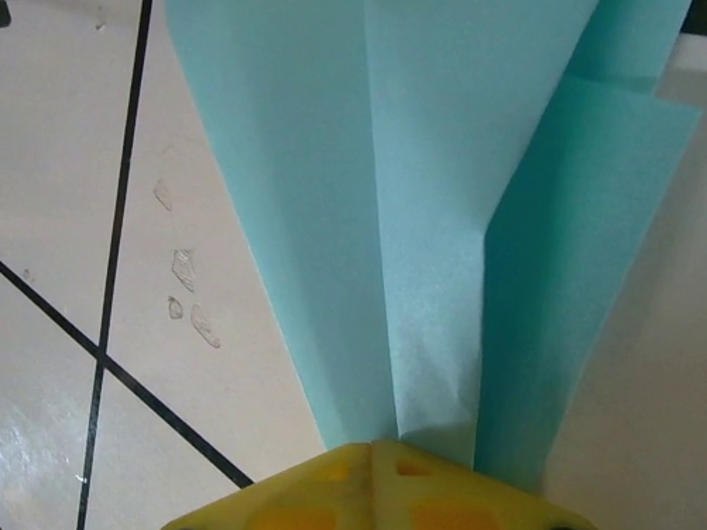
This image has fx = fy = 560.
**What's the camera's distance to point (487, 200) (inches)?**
3.0 in

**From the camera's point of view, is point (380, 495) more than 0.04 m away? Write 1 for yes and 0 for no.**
1

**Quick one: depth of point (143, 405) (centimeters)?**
13.8 cm

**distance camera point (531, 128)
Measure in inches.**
2.8 in

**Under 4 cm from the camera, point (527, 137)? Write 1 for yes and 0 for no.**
0

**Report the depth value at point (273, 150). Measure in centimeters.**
10.2 cm

